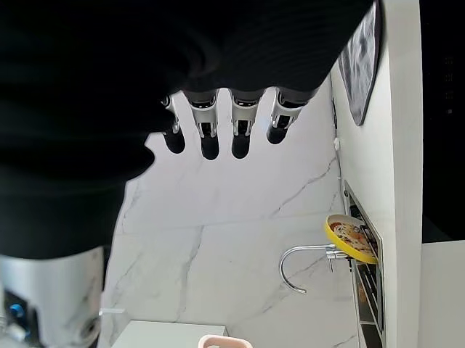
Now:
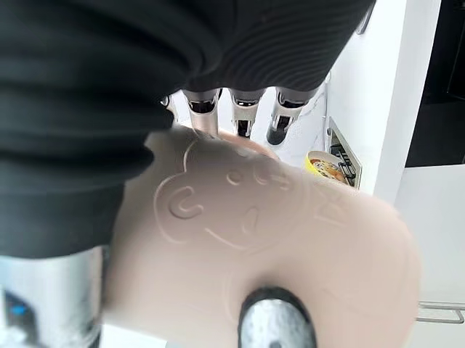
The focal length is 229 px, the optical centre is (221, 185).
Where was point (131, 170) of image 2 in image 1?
on the gripper
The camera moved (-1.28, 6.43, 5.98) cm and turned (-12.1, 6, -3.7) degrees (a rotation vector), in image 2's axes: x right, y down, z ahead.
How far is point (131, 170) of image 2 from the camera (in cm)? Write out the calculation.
Same point in image 1: it moves with the camera, so can't triangulate
Depth by eye ≈ 6.5 cm
